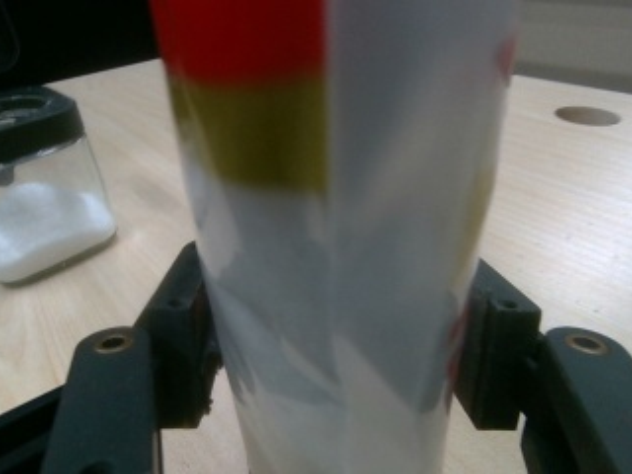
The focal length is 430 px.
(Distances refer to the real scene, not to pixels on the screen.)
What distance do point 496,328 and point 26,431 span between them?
7.2cm

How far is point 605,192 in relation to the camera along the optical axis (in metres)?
0.294

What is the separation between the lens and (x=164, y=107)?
46.0 centimetres

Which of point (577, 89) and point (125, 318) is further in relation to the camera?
point (577, 89)

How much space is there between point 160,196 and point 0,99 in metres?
0.110

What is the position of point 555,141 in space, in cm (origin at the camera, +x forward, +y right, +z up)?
(36.5, 19.5, 7.8)

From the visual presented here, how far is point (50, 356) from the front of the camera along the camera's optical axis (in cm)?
18.2

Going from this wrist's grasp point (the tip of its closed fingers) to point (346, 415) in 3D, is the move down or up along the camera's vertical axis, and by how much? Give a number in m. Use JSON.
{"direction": "down", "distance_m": 0.020}

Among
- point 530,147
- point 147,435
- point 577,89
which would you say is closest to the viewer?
point 147,435

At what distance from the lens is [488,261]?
236mm

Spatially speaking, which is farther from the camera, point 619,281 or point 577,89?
point 577,89

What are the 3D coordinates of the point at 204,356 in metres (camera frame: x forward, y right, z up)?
(0.071, -0.019, -0.020)

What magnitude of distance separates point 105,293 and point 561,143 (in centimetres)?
35.4

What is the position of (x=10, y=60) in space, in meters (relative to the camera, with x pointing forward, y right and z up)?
(0.238, -0.180, 0.105)

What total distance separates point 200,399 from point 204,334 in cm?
1.1

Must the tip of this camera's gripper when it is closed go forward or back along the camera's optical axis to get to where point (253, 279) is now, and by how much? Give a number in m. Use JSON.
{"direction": "back", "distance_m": 0.053}

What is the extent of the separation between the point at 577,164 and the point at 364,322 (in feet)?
1.087

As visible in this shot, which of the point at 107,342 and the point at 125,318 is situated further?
the point at 125,318

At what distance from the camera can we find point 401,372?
0.216 ft

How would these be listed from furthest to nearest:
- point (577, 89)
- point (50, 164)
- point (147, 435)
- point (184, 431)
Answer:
point (577, 89)
point (50, 164)
point (184, 431)
point (147, 435)

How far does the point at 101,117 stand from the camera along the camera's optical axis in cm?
43.9

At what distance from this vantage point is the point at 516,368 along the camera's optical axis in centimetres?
7.4

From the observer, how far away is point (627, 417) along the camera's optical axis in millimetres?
54

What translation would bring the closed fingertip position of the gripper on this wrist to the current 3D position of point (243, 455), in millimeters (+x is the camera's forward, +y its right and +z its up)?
(36, -25, -70)

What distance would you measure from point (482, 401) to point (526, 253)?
18.9 centimetres

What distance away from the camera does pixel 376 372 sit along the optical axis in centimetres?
6.4

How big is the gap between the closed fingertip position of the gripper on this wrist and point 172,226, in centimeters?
18.0
